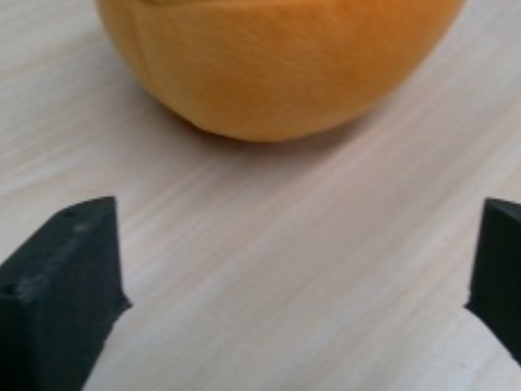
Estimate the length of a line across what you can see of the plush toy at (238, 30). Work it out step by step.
True span ~ 11.1 cm
Endpoints: (106, 30), (444, 30)
Span in pixels = 444 - 106 = 338 px
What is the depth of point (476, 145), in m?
0.217
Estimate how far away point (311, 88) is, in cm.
14.9
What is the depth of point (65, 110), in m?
0.209
